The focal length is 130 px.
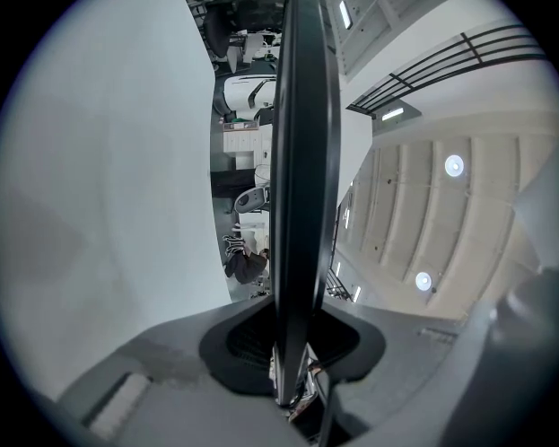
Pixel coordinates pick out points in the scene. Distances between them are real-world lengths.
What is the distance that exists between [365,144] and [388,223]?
366.4 centimetres

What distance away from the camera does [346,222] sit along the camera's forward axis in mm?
7145

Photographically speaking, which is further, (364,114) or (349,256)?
(349,256)

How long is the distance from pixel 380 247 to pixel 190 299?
685.2cm

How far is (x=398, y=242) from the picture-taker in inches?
168.20

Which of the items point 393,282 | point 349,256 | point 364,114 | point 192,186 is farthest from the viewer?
point 349,256

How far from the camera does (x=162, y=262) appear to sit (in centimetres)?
17.9

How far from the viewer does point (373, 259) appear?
5.504 metres

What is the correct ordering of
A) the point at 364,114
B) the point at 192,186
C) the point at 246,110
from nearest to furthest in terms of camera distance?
the point at 192,186, the point at 246,110, the point at 364,114

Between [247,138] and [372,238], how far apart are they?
253.97 inches

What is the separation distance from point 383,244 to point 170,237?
6.793 meters

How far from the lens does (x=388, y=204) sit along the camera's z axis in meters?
4.700

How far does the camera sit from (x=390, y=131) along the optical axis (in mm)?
3162

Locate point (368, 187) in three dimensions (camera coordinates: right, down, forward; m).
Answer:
(4.316, -1.799, 5.766)

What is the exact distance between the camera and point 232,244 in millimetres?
2516

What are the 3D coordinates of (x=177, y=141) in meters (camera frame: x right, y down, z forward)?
(-0.200, -0.160, 0.206)

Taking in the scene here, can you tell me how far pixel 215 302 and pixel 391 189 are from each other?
6.537 m

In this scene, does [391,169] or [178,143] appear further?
[391,169]

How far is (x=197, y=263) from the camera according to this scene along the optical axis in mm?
298

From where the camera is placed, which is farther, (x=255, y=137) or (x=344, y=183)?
(x=344, y=183)

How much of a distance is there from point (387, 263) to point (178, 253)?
6823 millimetres

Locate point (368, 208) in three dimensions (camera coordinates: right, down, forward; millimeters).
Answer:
(4330, -741, 5867)

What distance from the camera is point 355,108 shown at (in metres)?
2.613
